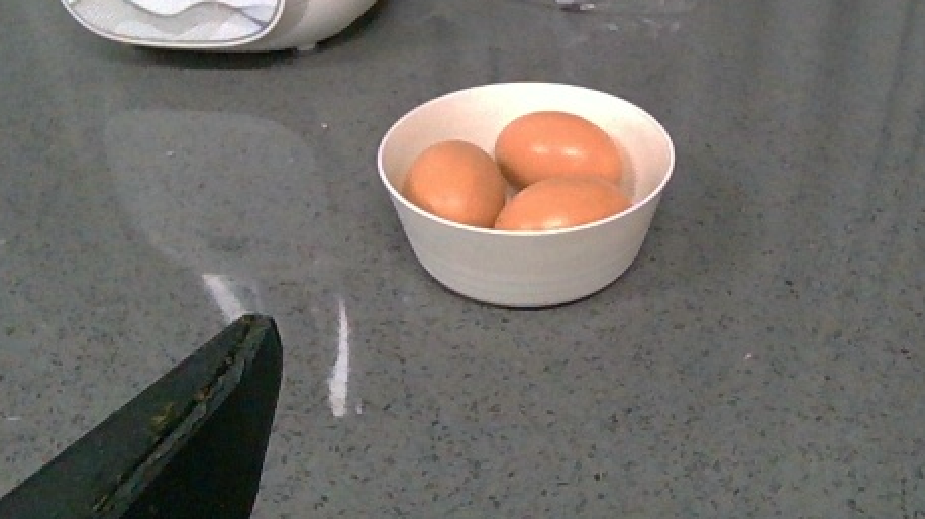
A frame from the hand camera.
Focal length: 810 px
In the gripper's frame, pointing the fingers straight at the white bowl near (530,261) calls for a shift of 0.008 metres left and 0.105 metres down.
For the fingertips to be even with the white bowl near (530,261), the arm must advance 0.153 metres.
